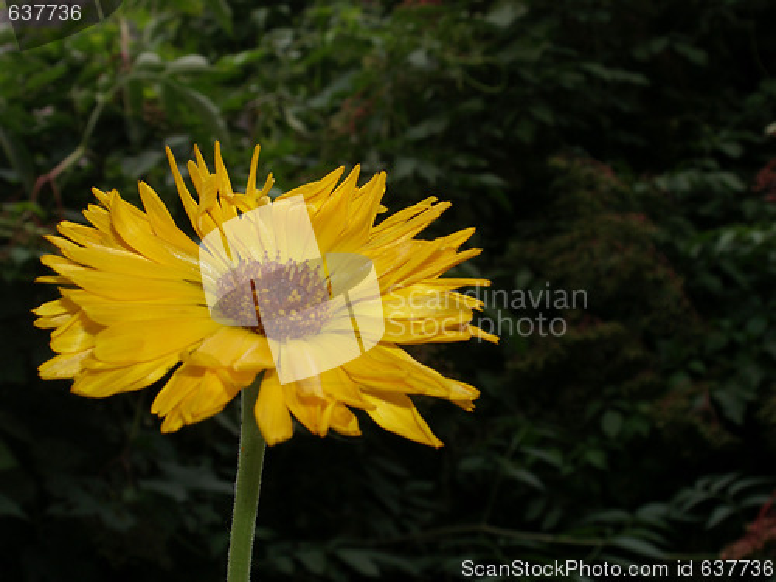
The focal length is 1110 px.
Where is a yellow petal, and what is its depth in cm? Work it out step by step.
Position in the image: (151, 339)
Opposite edges: (95, 348), (219, 326)
Apparent size = sqrt((219 - 95)**2 + (348 - 326)**2) = 126 px
Real size ~ 1.8 cm
Distance = focal length * real size / apparent size = 1110 * 1.8 / 126 = 15.9 cm
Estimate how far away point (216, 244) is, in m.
0.19
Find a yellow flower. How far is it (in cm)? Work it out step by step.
Position in the image: (218, 356)
Opposite edges: (41, 281), (494, 337)
Apparent size = sqrt((494 - 41)**2 + (337 - 281)**2) = 456 px
Real size ~ 6.8 cm
Distance = focal length * real size / apparent size = 1110 * 6.8 / 456 = 16.6 cm
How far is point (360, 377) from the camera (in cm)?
16.0
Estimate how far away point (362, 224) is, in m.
0.18
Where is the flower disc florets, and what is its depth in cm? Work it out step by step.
Position in the image: (275, 297)
Opposite edges: (219, 291), (328, 303)
Apparent size = sqrt((328 - 219)**2 + (303 - 291)**2) = 110 px
Real size ~ 1.8 cm
Distance = focal length * real size / apparent size = 1110 * 1.8 / 110 = 18.2 cm
